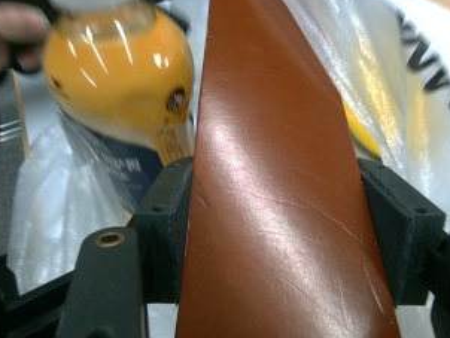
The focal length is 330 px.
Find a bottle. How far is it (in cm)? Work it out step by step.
Position in the image: (116, 64)
Endpoints: (54, 96), (188, 96)
Size in the image = 188 - 54 = 134 px
True size ~ 5.0 cm
Distance = focal length * true size / size in the image = 330 * 5.0 / 134 = 12.3 cm
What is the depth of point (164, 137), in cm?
14.3
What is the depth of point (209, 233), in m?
0.08
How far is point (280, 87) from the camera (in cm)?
12.1
